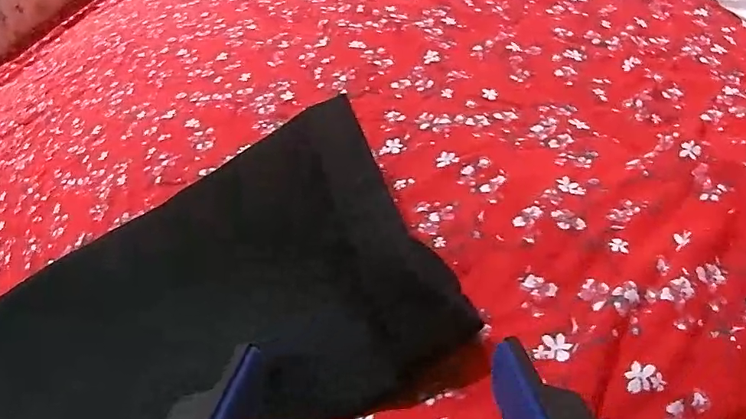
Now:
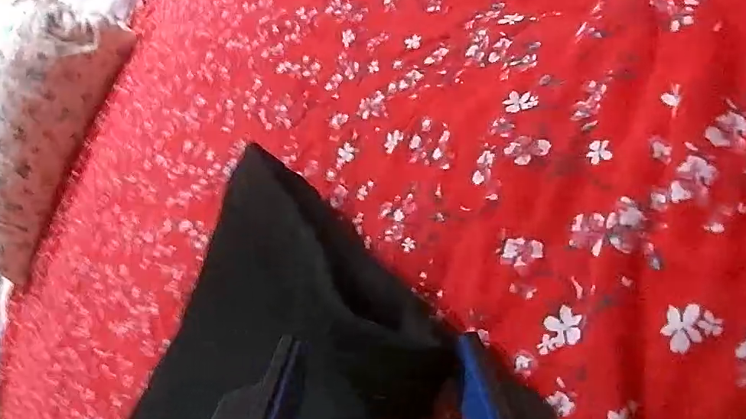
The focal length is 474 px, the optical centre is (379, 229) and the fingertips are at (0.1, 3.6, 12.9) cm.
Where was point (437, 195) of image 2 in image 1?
[478, 218]
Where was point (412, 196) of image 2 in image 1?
[452, 209]
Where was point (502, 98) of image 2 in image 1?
[555, 176]
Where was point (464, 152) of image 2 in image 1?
[512, 198]
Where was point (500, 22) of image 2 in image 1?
[569, 121]
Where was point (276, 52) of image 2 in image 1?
[353, 28]
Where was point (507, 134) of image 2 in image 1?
[555, 203]
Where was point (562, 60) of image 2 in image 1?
[611, 175]
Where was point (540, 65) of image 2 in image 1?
[592, 169]
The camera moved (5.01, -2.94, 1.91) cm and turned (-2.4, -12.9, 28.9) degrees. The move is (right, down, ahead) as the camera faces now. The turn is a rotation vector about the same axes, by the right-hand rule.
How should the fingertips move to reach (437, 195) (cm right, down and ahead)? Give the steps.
Match in image 1: (478, 218)
Lens distortion: small
With the camera's turn undone = (478, 218) rotated by (2.4, 12.9, -28.9) degrees = (568, 119)
Disparity in x = 568 - 437 = 131 px
Pixels from centre = 568 - 379 = 189 px
Depth = (focal length · move right - pixels from centre · move ahead) / disparity = (474 · 5.01 - 189 · 1.91) / 131 = (2374.74 - 360.99) / 131 = 2013.75 / 131 = 15.4 cm
Right of the camera = (x - centre x) · depth / focal length = (437 - 379) · 15.4 / 474 = 1.9 cm
Down from the camera = (y - centre y) · depth / focal length = (195 - 229) · 15.4 / 474 = -1.1 cm
Offset = (right, down, depth) - fingertips = (1.9, -1.1, 15.4) - (0.1, 3.6, 12.9) = (1.8, -4.7, 2.5) cm
Is that point where the fingertips would close? no
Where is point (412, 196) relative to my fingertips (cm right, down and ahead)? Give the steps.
Match in image 1: (452, 209)
Lens distortion: small
With the camera's turn undone = (452, 209) rotated by (2.4, 12.9, -28.9) degrees = (537, 126)
Disparity in x = 537 - 412 = 125 px
Pixels from centre = 537 - 379 = 158 px
Depth = (focal length · move right - pixels from centre · move ahead) / disparity = (474 · 5.01 - 158 · 1.91) / 125 = (2374.74 - 301.78) / 125 = 2072.96 / 125 = 16.6 cm
Right of the camera = (x - centre x) · depth / focal length = (412 - 379) · 16.6 / 474 = 1.2 cm
Down from the camera = (y - centre y) · depth / focal length = (196 - 229) · 16.6 / 474 = -1.2 cm
Offset = (right, down, depth) - fingertips = (1.2, -1.2, 16.6) - (0.1, 3.6, 12.9) = (1.1, -4.8, 3.7) cm
Is that point where the fingertips would close? no
